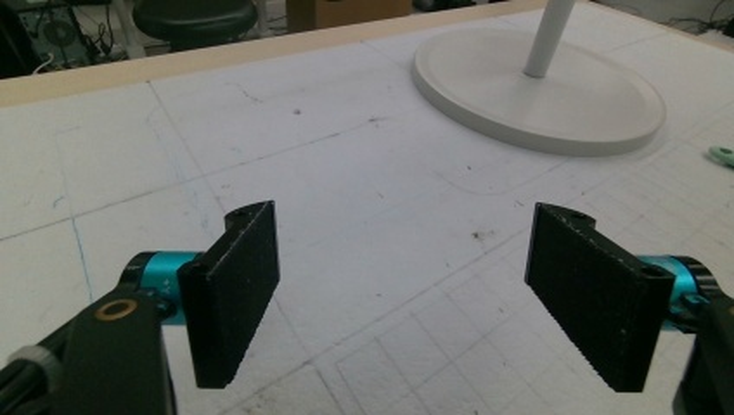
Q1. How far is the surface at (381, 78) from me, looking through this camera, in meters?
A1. Estimated at 0.335 m.

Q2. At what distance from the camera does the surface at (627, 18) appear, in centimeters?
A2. That's 56.7 cm.

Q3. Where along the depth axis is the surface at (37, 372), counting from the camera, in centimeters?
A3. It's 5.7 cm away.

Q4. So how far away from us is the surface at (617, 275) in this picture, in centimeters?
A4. Roughly 7.2 cm from the viewpoint.

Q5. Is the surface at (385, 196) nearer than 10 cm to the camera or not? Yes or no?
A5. No

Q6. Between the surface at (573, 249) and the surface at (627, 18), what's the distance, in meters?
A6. It comes to 0.664 m.

